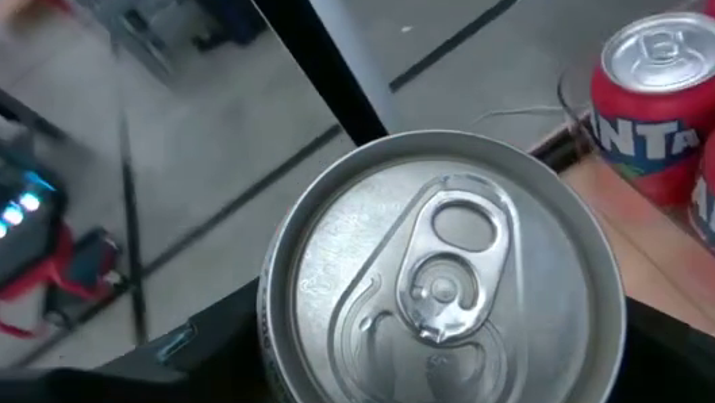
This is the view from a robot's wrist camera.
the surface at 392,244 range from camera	0.07m
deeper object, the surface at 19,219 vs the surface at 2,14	the surface at 2,14
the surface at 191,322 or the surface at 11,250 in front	the surface at 191,322
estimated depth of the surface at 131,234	1.93m
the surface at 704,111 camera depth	0.20m
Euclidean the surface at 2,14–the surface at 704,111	5.23m
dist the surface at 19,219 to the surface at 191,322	2.58m
